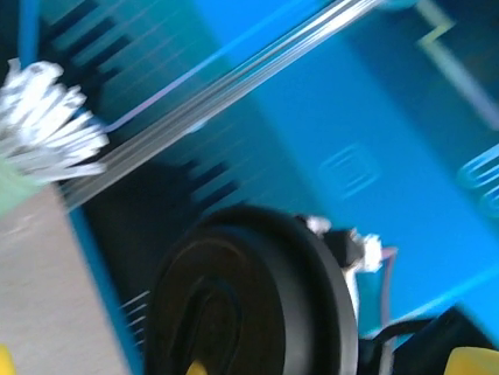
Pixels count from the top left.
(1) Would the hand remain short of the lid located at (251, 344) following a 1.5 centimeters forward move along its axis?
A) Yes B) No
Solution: A)
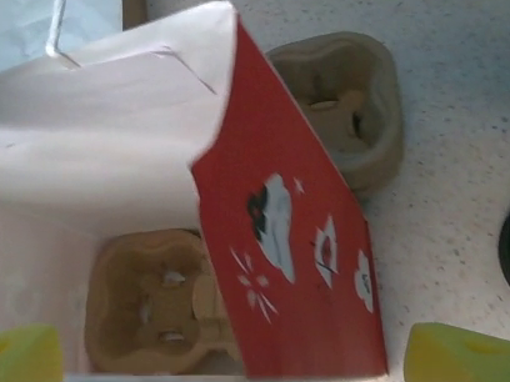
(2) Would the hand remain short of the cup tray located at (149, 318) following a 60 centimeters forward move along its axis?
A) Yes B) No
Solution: B)
